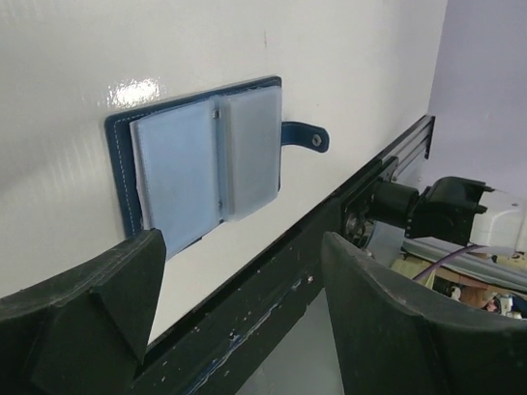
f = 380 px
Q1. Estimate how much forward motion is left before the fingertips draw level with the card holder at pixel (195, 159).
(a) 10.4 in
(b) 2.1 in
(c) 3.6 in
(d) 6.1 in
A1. c

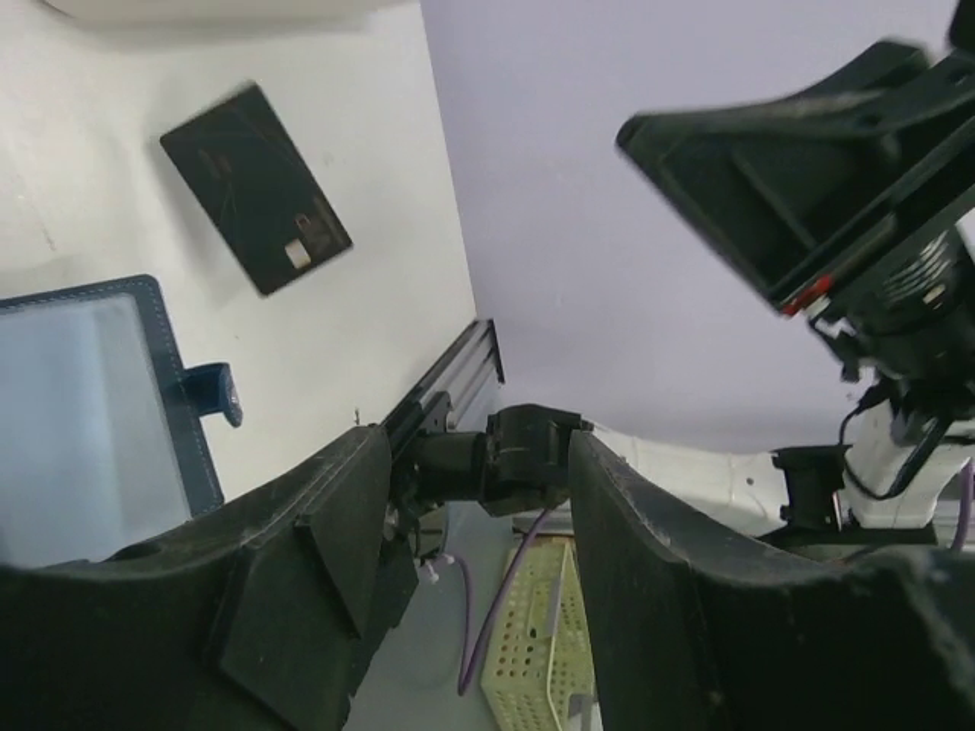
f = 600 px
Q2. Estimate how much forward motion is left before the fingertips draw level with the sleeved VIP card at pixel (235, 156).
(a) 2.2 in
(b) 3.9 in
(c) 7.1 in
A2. c

